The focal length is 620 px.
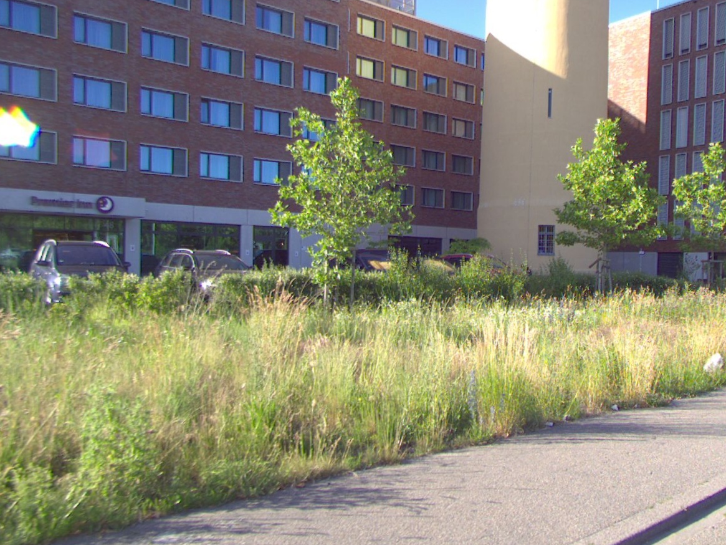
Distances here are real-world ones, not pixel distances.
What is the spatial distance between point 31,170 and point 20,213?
212 centimetres

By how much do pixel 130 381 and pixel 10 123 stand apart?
3026 cm

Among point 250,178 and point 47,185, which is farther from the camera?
point 250,178

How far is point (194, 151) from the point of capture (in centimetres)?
3613

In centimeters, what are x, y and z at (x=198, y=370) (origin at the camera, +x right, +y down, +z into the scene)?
(-175, 101, 678)

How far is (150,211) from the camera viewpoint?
3493cm

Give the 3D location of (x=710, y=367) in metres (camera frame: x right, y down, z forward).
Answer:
(5.07, 1.33, 8.63)

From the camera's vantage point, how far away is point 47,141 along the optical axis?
106 ft

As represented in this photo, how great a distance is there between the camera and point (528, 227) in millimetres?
38930

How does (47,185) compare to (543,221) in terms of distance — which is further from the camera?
(543,221)

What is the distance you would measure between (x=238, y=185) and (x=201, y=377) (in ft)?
105

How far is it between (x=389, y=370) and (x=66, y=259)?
37.8ft

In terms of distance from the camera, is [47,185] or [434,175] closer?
[47,185]

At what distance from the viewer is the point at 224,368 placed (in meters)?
7.04

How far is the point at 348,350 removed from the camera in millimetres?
7678

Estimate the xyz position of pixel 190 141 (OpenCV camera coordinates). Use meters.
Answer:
(-9.70, -7.15, 35.99)

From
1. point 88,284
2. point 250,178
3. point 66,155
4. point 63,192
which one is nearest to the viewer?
point 88,284

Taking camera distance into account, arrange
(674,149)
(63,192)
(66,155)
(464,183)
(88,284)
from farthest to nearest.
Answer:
(464,183)
(674,149)
(66,155)
(63,192)
(88,284)

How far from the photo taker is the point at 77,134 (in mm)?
32916

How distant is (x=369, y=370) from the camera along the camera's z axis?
7.00 m

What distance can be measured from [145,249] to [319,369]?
102ft

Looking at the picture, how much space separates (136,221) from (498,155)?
73.9ft

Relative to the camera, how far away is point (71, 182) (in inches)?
1291
